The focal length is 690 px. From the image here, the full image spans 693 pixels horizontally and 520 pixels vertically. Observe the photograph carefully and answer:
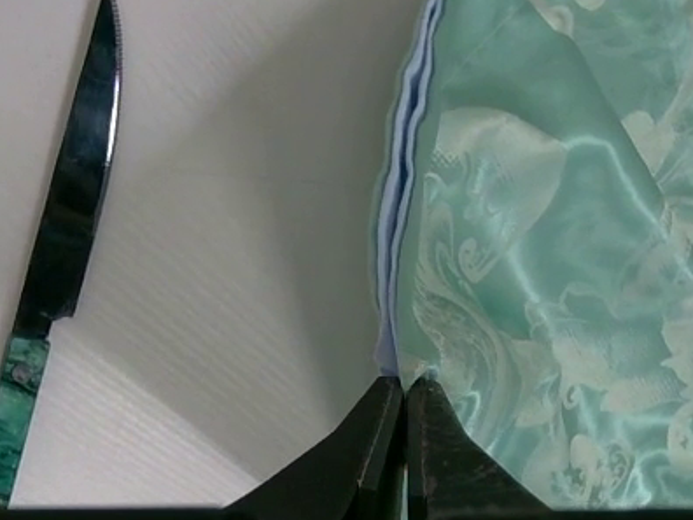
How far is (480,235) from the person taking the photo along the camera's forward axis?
0.308 metres

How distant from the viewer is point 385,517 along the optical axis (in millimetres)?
107

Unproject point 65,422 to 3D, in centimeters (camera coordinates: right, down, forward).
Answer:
(-9.8, 5.8, 25.0)

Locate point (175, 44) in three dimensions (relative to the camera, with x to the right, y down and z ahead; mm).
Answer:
(-58, -73, 251)

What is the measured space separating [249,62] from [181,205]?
0.058 meters

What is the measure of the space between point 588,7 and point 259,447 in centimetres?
25.2

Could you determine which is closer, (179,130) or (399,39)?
(179,130)

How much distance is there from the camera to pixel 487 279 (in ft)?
1.032

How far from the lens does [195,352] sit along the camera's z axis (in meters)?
0.266

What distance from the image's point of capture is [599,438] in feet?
1.191

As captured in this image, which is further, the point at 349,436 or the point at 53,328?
the point at 53,328

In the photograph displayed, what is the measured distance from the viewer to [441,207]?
0.295 metres

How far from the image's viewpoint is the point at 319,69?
273 millimetres

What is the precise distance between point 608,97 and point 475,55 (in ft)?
0.287

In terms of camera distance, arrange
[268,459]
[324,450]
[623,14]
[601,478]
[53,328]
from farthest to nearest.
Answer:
[601,478] > [623,14] > [268,459] > [53,328] > [324,450]

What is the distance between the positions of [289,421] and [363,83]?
141mm

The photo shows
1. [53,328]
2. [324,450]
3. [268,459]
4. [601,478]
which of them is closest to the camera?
[324,450]

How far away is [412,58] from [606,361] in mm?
196

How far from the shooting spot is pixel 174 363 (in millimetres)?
264

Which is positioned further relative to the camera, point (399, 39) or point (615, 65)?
point (615, 65)

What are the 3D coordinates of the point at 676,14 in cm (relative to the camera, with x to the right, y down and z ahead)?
(17.3, -12.9, 35.0)

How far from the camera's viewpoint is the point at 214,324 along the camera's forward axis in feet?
0.881
